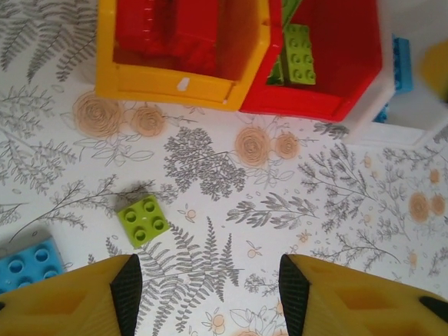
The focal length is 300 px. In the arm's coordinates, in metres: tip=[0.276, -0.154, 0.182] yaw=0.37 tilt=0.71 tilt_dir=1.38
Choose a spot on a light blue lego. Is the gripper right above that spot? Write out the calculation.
Light blue lego: pixel (7, 270)
Going straight down, the gripper lands at: (130, 228)
Offset right in the picture ≈ -0.080 m
Offset up in the picture ≈ -0.024 m
Picture right, in the arm's axes = (cos(yaw), sin(yaw)) = (cos(0.37), sin(0.37)) = (0.932, 0.362)
Picture up, in the arm's axes = (-sin(yaw), cos(yaw)) = (-0.362, 0.932)
Move = offset right * picture right + offset up * picture up = -0.080 * (0.932, 0.362) + (-0.024) * (-0.362, 0.932) = (-0.066, -0.051) m
Target = tip + move = (0.276, -0.154) + (-0.066, -0.051) = (0.210, -0.205) m
Distance to move = sqrt((-0.066)^2 + (-0.051)^2) = 0.083 m
Lined up (within 0.02 m)? 0.083 >= 0.02, so no
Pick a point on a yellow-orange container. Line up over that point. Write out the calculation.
Yellow-orange container: pixel (179, 91)
Going straight down, the gripper lands at: (130, 228)
Offset right in the picture ≈ 0.035 m
Offset up in the picture ≈ 0.107 m
Picture right, in the arm's axes = (cos(yaw), sin(yaw)) = (cos(0.37), sin(0.37)) = (0.932, 0.362)
Picture up, in the arm's axes = (-sin(yaw), cos(yaw)) = (-0.362, 0.932)
Move = offset right * picture right + offset up * picture up = 0.035 * (0.932, 0.362) + 0.107 * (-0.362, 0.932) = (-0.006, 0.112) m
Target = tip + move = (0.276, -0.154) + (-0.006, 0.112) = (0.270, -0.042) m
Distance to move = sqrt((-0.006)^2 + 0.112^2) = 0.112 m
Lined up to begin with (within 0.02 m)? 0.112 >= 0.02, so no
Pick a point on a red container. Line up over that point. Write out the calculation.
Red container: pixel (325, 106)
Going straight down, the gripper lands at: (130, 228)
Offset right in the picture ≈ 0.183 m
Offset up in the picture ≈ 0.108 m
Picture right, in the arm's axes = (cos(yaw), sin(yaw)) = (cos(0.37), sin(0.37)) = (0.932, 0.362)
Picture up, in the arm's axes = (-sin(yaw), cos(yaw)) = (-0.362, 0.932)
Move = offset right * picture right + offset up * picture up = 0.183 * (0.932, 0.362) + 0.108 * (-0.362, 0.932) = (0.131, 0.167) m
Target = tip + move = (0.276, -0.154) + (0.131, 0.167) = (0.407, 0.013) m
Distance to move = sqrt(0.131^2 + 0.167^2) = 0.212 m
Lined up to begin with (within 0.02 m)? 0.212 >= 0.02, so no
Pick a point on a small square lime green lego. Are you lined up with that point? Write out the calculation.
Small square lime green lego: pixel (143, 220)
Going straight down, the gripper lands at: (130, 228)
Offset right in the picture ≈ 0.010 m
Offset up in the picture ≈ 0.006 m
Picture right, in the arm's axes = (cos(yaw), sin(yaw)) = (cos(0.37), sin(0.37)) = (0.932, 0.362)
Picture up, in the arm's axes = (-sin(yaw), cos(yaw)) = (-0.362, 0.932)
Move = offset right * picture right + offset up * picture up = 0.010 * (0.932, 0.362) + 0.006 * (-0.362, 0.932) = (0.007, 0.009) m
Target = tip + move = (0.276, -0.154) + (0.007, 0.009) = (0.283, -0.145) m
Distance to move = sqrt(0.007^2 + 0.009^2) = 0.011 m
Lined up (within 0.02 m)? 0.011 < 0.02, so yes
